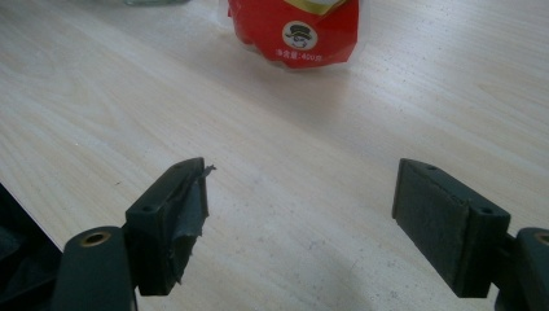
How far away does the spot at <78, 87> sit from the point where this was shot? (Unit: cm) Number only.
20.3

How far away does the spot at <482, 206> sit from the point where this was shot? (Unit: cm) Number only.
6.8

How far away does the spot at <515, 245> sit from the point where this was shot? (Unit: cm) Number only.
6.4

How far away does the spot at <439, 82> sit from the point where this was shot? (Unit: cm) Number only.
21.1

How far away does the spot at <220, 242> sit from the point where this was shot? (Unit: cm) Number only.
14.0

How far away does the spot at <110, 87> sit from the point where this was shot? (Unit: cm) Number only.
20.3

